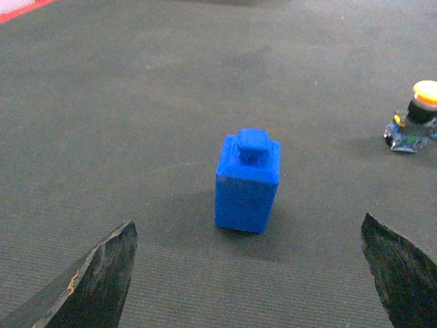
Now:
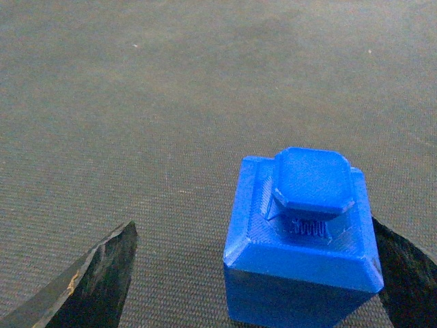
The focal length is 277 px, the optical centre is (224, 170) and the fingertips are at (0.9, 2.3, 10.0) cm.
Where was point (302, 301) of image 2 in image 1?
[249, 196]
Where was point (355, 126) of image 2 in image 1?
[298, 131]
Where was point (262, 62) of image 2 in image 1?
[241, 85]
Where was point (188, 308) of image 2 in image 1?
[192, 221]
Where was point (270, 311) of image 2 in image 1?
[236, 209]
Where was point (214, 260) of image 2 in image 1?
[206, 199]
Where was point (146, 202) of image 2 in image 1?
[164, 169]
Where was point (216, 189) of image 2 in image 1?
[208, 163]
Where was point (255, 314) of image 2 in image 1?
[229, 214]
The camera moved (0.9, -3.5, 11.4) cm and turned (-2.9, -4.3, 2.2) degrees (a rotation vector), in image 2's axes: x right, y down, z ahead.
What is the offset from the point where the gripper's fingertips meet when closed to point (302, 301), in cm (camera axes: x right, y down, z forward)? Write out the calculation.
Match in image 1: (249, 196)
Lens distortion: small
With the camera's turn undone = (249, 196) rotated by (2.9, 4.3, -2.2) degrees = (271, 181)
Parallax in y = 181 - 301 = -120 px
Pixels from centre = 181 - 170 = 11 px
Depth = (focal length · move down - pixels from centre · move ahead) / parallax = (277 · (-3.5) - 11 · 11.4) / (-120) = (-969.5 - 125.4) / (-120) = -1094.9 / (-120) = 9.1 cm
Right of the camera = (x - centre x) · depth / focal length = (302 - 224) · 9.1 / 277 = 2.6 cm
Down from the camera = (y - centre y) · depth / focal length = (301 - 170) · 9.1 / 277 = 4.3 cm
From the fingertips = (right, down, depth) - fingertips = (2.6, 4.3, 9.1) - (0.9, 2.3, 10.0) = (1.7, 2.0, -0.9) cm
Between the fingers? maybe
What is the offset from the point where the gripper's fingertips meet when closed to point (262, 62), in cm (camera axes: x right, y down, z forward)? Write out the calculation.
Match in image 1: (241, 85)
Lens distortion: small
With the camera's turn undone = (241, 85) rotated by (2.9, 4.3, -2.2) degrees = (259, 68)
Parallax in y = 68 - 62 = 6 px, too small to triangulate
Depth ≈ 30.5 cm
Right of the camera = (x - centre x) · depth / focal length = (262 - 224) · 30.5 / 277 = 4.2 cm
Down from the camera = (y - centre y) · depth / focal length = (62 - 170) · 30.5 / 277 = -11.9 cm
From the fingertips = (right, down, depth) - fingertips = (4.2, -11.9, 30.5) - (0.9, 2.3, 10.0) = (3.3, -14.2, 20.5) cm
Between the fingers? no
